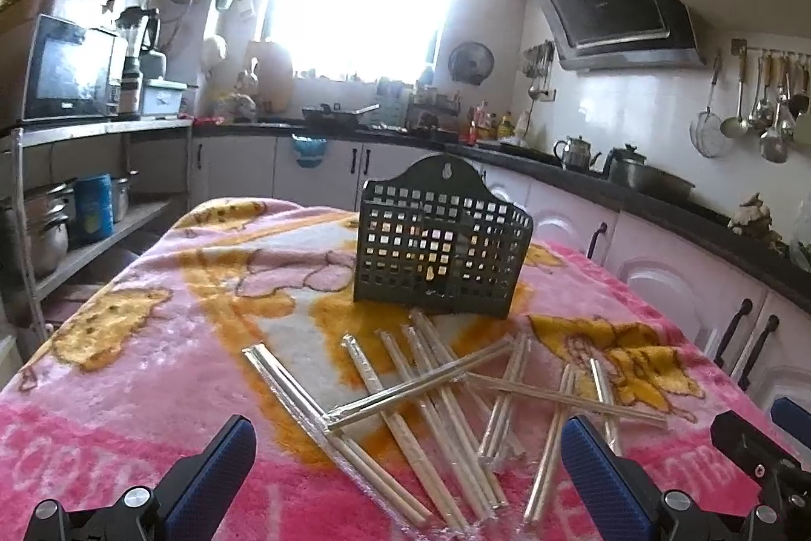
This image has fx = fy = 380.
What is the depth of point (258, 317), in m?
0.331
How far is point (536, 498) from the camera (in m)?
0.191
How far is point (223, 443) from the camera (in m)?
0.091
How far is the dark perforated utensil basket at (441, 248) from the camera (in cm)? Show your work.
True span ≈ 17.5 cm
Opposite edges: (359, 219), (527, 250)
Span in pixels = sqrt((527 - 359)^2 + (250 - 219)^2) = 171 px
Distance = focal length * true span / span in pixels = 380 * 17.5 / 171 = 38.9 cm
